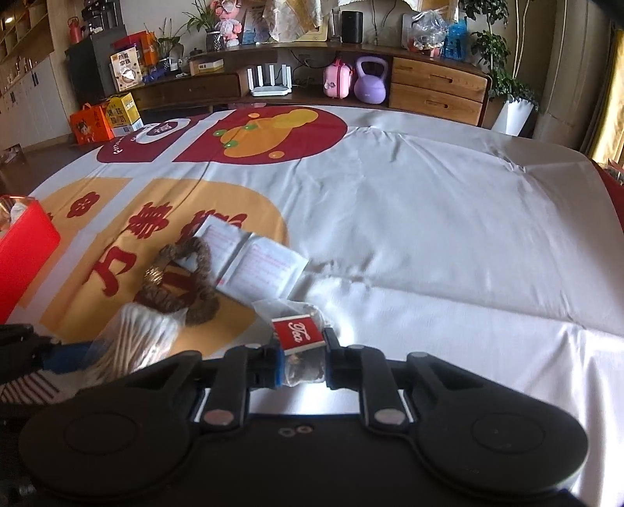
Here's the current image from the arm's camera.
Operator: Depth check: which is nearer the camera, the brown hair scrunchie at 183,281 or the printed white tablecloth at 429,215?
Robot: the brown hair scrunchie
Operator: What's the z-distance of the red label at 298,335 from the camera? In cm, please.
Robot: approx. 12.2 centimetres
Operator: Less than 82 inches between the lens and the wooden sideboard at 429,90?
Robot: yep
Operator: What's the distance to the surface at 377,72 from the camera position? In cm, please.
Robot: approx. 124.5 centimetres
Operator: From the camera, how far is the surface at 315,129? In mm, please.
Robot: approx. 385 millimetres
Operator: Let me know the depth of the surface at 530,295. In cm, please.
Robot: approx. 19.2 centimetres
